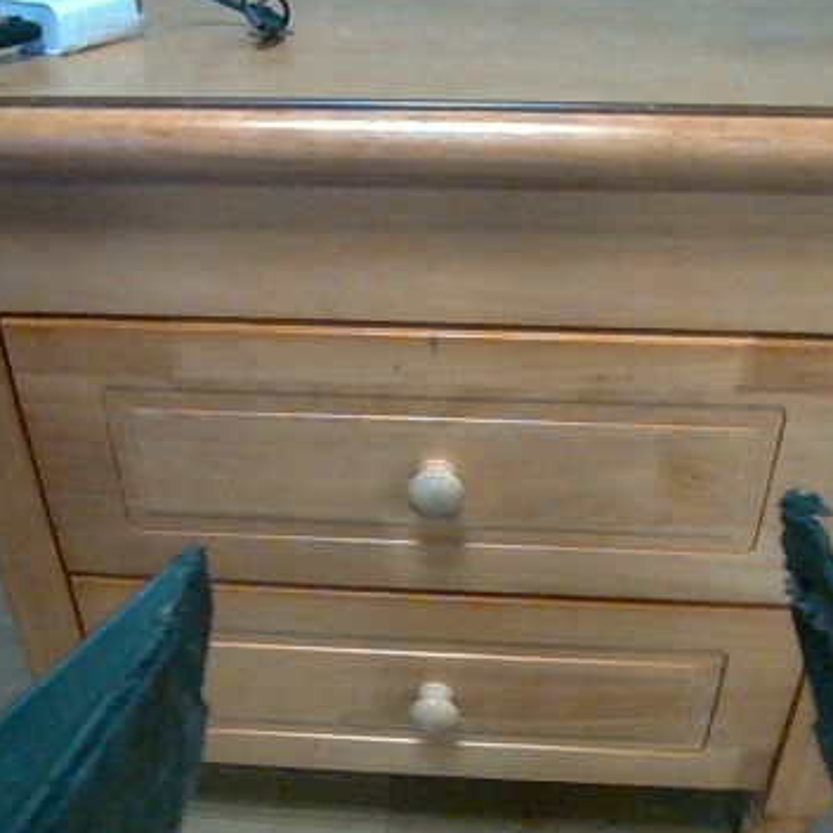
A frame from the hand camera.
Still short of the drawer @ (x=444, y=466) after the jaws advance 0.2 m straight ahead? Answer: yes
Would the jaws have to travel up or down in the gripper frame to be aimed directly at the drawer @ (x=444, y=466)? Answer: down
